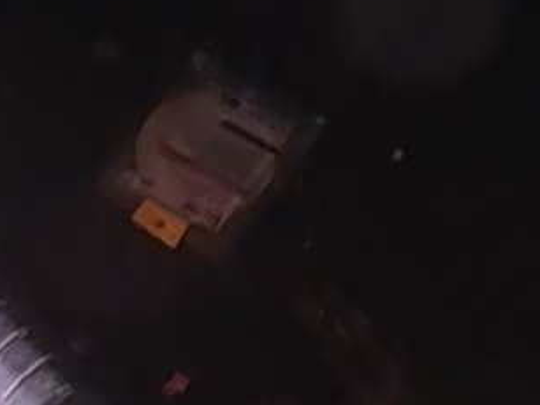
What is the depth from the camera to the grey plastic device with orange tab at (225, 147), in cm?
87.1
